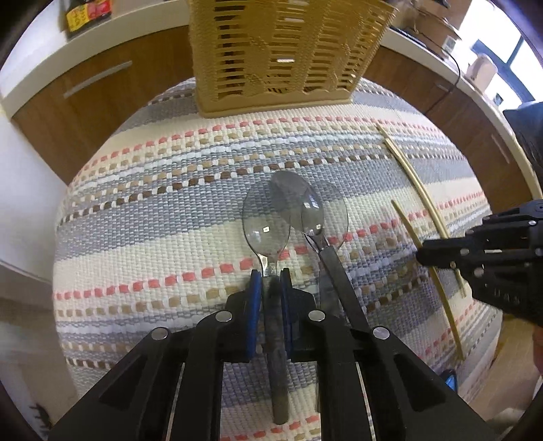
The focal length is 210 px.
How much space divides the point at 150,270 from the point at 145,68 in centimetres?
32.8

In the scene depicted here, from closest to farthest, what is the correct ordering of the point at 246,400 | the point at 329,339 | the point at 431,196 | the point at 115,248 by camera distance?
the point at 329,339, the point at 246,400, the point at 115,248, the point at 431,196

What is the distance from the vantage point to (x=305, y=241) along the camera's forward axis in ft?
0.48

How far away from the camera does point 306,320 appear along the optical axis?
0.08 metres

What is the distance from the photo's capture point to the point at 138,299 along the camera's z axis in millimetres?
115

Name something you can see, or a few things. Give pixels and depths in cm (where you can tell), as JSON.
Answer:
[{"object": "clear grey plastic spoon", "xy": [265, 223]}, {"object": "striped woven cloth", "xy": [169, 176], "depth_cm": 15.0}, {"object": "beige slotted utensil basket", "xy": [281, 51], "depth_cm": 12.8}]

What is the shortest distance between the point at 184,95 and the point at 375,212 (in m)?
0.23

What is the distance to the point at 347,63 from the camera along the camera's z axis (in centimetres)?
15.4

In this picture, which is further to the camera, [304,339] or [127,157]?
[127,157]

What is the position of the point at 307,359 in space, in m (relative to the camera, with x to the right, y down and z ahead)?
(0.014, 0.051, 0.066)

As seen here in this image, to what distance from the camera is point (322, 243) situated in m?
0.14

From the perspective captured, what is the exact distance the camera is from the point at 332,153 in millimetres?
180

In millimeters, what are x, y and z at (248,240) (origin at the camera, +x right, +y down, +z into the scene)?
(-15, 10, 136)

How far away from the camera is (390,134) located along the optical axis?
208 mm

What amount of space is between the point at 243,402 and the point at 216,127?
22.2 cm

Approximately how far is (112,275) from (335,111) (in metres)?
0.27

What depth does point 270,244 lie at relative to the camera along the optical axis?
0.450 feet

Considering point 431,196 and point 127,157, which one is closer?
point 127,157
